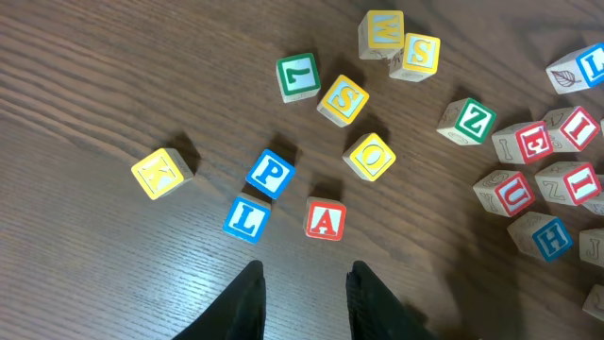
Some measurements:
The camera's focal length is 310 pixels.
**Question:** If the image were rotated 180 degrees, which side of the block located at (162, 173) would the yellow-faced cube located at (370, 157) be on, left or right?
**Answer:** Left.

**Question:** Interpolating halfway from the yellow-faced cube located at (370, 157) toward the block located at (162, 173), is the new point to the right or left of where you started?
**Answer:** Left.

